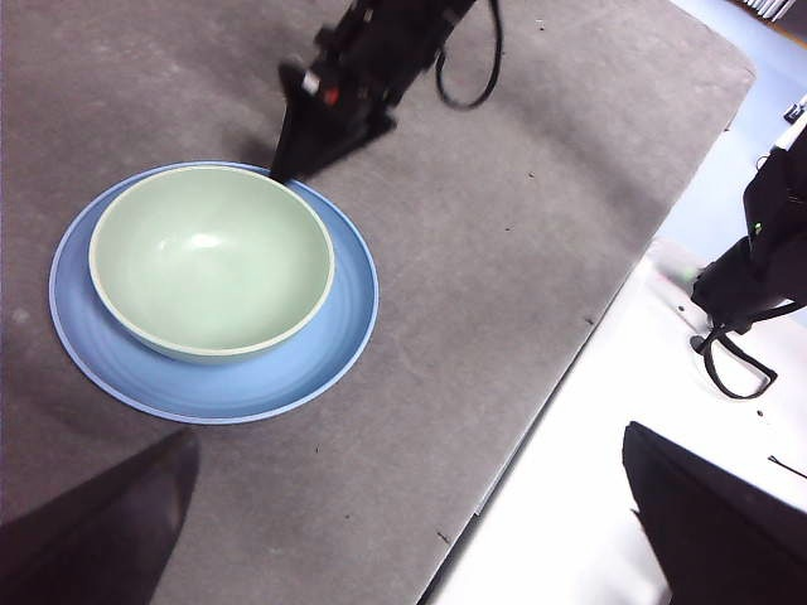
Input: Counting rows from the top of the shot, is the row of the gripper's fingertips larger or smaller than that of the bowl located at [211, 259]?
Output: Larger.
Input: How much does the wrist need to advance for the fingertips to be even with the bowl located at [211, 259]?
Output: 28.1 centimeters.
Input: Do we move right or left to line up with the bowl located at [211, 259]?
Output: Left.
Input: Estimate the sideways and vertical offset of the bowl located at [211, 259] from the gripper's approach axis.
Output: Left: 14.2 centimeters, then down: 4.0 centimeters.
